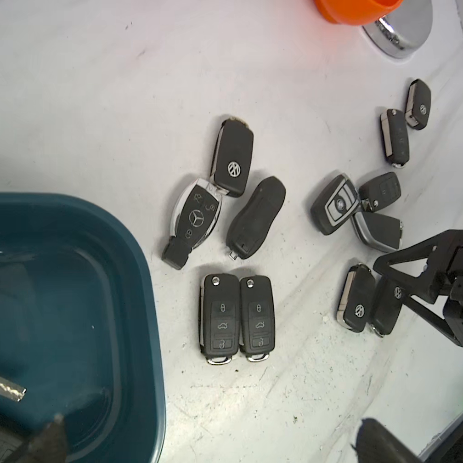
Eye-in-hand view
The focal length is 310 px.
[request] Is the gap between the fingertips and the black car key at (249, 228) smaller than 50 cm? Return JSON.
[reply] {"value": true}
